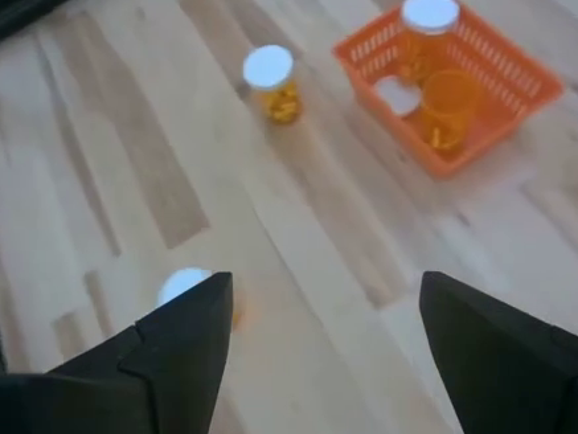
From the orange basket at (x=521, y=86), the jaws are off to the left as seen in the photo.
The gripper lines up with the white cap at (x=431, y=8) by moving to the right.
Horizontally in the image, the pill bottle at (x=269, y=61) is, relative to the orange basket at (x=521, y=86), to the left.
The white cap at (x=431, y=8) is the target; the vertical direction the orange basket at (x=521, y=86) needs to travel in the image is up.
